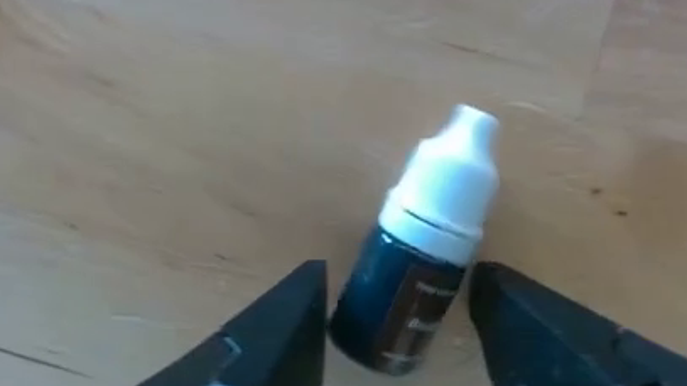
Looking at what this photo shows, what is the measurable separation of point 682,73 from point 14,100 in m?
0.119

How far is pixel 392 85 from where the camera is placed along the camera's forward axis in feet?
0.314

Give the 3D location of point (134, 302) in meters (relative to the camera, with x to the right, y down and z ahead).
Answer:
(-0.040, 0.021, 0.108)

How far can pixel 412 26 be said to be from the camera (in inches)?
3.70

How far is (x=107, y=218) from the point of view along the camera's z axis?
10.6cm

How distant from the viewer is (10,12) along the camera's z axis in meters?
0.103

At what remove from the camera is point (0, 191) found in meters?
0.108

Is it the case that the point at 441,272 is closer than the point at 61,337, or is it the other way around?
the point at 441,272

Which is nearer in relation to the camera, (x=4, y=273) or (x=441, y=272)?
(x=441, y=272)

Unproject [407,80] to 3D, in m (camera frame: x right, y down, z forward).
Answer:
(0.011, -0.020, 0.095)

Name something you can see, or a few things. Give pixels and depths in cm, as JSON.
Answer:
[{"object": "dark food coloring bottle", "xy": [405, 292], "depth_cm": 8.5}, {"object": "white cap", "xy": [449, 172], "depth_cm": 8.3}]

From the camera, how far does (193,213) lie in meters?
0.104

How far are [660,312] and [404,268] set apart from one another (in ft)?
0.161

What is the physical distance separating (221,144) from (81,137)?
0.089ft

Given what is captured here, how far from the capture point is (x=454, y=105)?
9.5 cm

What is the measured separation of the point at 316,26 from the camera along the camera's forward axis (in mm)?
96

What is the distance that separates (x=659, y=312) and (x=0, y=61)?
5.06 inches
